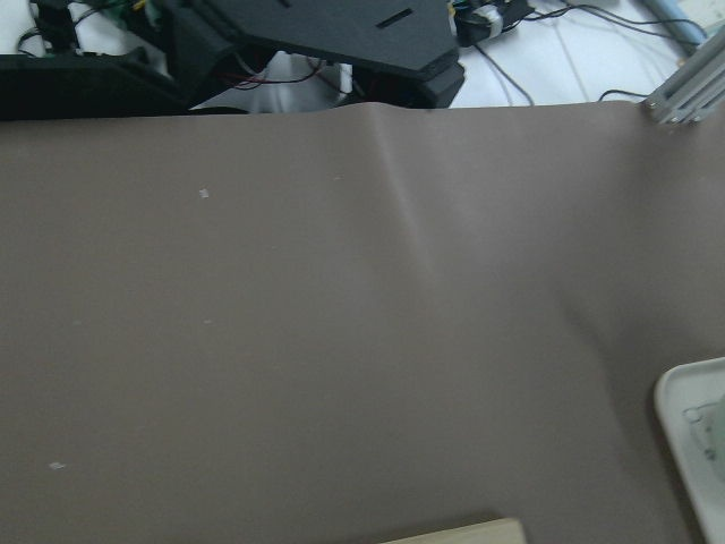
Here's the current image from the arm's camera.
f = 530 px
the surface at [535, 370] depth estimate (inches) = 17
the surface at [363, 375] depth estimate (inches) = 16
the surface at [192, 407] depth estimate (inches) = 14
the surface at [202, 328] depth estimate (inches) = 15
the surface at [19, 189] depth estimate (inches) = 15
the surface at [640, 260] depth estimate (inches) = 20
